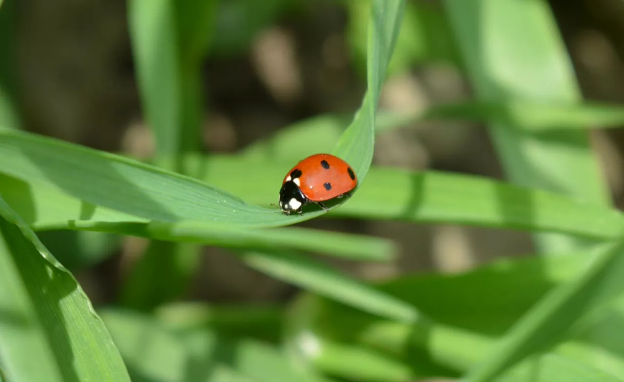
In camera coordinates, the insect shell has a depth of three inches.
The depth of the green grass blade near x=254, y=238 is three inches.
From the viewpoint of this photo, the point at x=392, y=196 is three inches away.
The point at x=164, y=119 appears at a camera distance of four inches.
